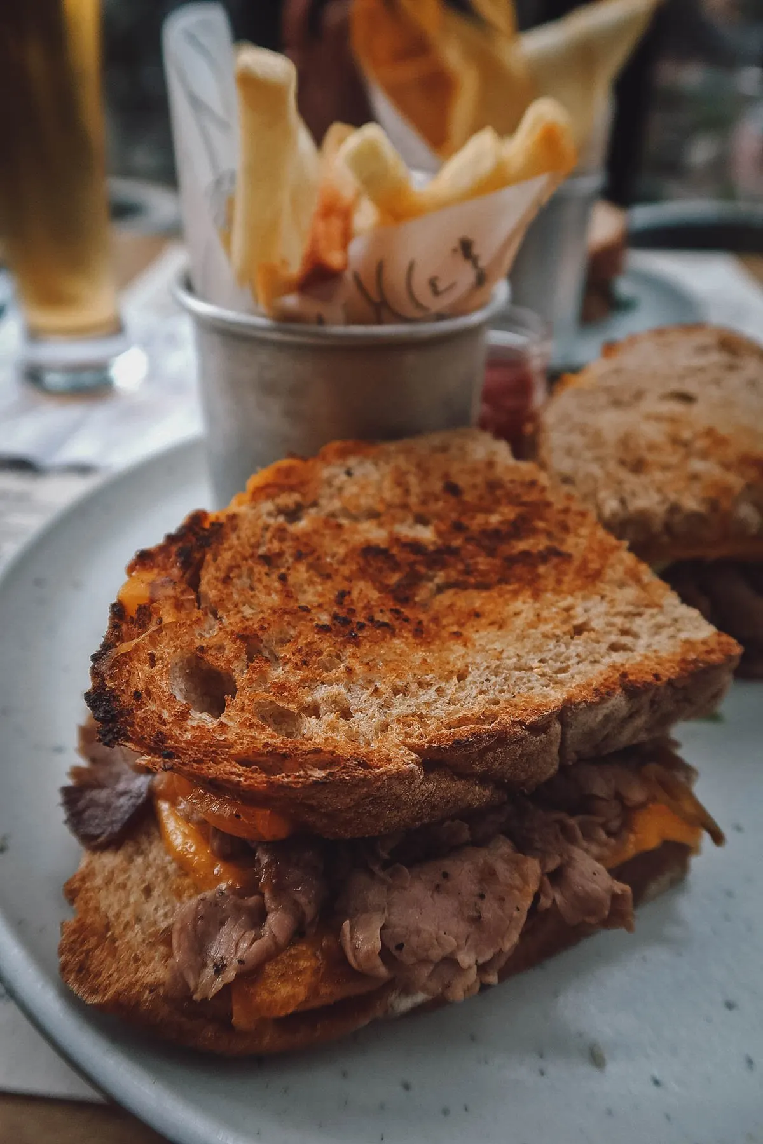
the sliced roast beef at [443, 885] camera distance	20.4 cm.
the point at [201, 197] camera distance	26.8 cm.
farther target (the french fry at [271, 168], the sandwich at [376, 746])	The french fry.
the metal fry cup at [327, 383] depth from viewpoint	26.9 cm.
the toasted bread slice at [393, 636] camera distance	22.6 cm.
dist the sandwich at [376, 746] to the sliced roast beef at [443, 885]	2.8 cm.
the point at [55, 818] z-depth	22.0 cm.
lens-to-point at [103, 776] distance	22.2 cm.
